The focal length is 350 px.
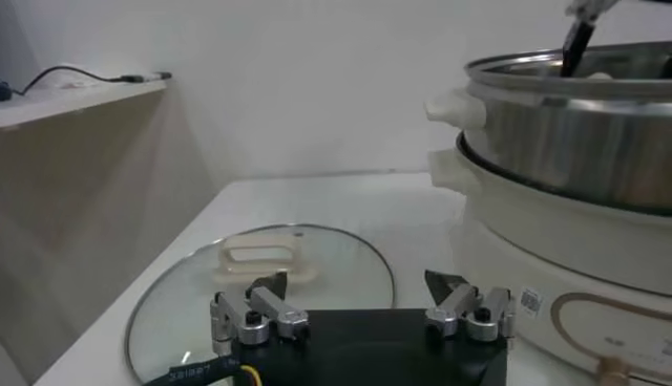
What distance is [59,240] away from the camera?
83.6 centimetres

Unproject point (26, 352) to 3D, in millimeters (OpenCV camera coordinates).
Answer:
(-922, 459, 1026)

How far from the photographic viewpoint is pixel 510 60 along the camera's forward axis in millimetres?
375

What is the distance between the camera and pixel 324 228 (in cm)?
50.8

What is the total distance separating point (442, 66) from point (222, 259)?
480mm

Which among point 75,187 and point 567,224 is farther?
point 75,187

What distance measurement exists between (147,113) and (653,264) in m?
0.769

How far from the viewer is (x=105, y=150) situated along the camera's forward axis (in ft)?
2.371

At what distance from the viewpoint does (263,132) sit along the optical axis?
0.679 m

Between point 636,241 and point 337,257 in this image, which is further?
point 337,257

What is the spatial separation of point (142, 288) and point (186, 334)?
0.114 metres

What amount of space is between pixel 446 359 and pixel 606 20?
0.659m

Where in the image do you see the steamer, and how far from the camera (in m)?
[567, 136], 0.211 m

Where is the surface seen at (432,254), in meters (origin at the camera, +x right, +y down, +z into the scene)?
(0.120, 0.069, 0.433)

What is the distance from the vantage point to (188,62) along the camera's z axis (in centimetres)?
63.6

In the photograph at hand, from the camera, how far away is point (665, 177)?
7.35 inches

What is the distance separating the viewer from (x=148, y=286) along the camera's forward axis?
16.44 inches

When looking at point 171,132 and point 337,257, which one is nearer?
point 337,257
